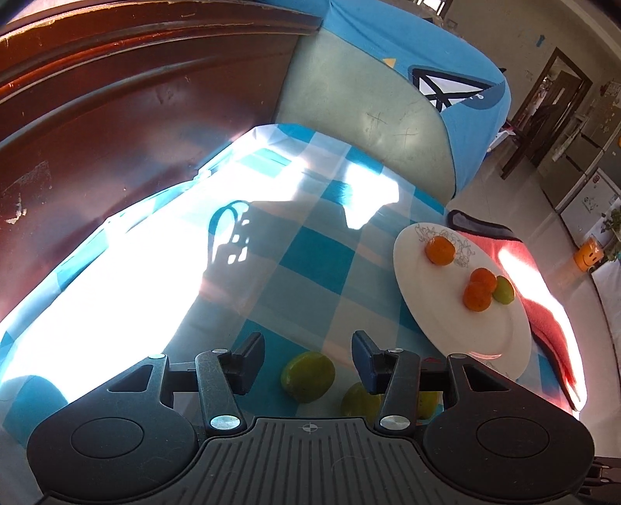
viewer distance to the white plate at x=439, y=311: 25.4cm
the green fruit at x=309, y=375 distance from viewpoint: 16.1cm
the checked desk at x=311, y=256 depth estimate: 25.1cm
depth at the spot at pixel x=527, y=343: 25.8cm
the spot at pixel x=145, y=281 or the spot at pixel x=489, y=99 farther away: the spot at pixel x=489, y=99
